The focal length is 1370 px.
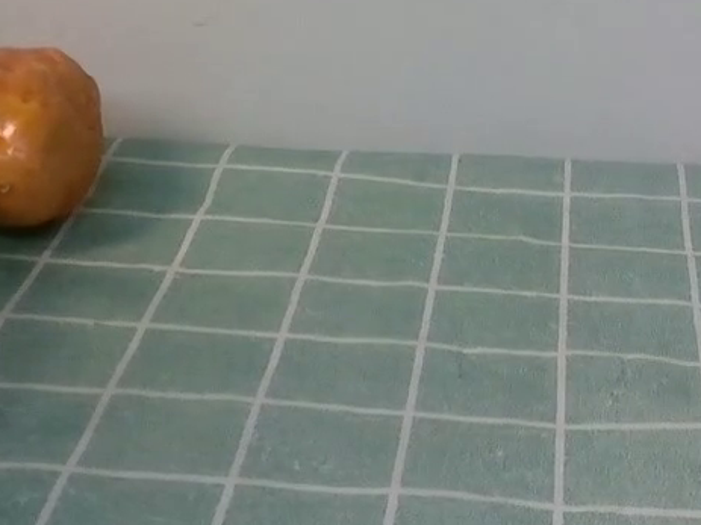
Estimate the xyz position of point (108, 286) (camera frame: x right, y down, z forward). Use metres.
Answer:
(-0.081, 0.008, 0.472)

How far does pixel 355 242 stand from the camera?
0.495 m

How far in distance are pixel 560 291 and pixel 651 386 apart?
0.208 feet

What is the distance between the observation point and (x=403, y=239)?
49.6 cm

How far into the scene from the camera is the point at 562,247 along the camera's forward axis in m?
0.488

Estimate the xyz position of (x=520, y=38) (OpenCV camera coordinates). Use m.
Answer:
(0.066, -0.087, 0.534)

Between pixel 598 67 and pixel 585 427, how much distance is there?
194 millimetres

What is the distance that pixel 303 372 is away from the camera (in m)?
0.421

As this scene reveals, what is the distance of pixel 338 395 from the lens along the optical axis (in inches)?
16.05

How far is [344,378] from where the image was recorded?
416 millimetres

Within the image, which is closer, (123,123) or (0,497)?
(0,497)

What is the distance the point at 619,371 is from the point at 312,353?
9.6cm

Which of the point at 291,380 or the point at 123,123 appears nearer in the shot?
the point at 291,380

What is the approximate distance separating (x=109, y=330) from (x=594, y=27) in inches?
8.63

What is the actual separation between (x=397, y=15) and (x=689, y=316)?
17.5 cm

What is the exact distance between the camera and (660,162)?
55.1 cm

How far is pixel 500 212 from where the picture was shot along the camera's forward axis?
515mm

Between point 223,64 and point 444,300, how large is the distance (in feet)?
0.528

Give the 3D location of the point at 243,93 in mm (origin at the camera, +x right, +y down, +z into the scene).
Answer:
(-43, -69, 567)

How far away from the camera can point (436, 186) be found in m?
0.535
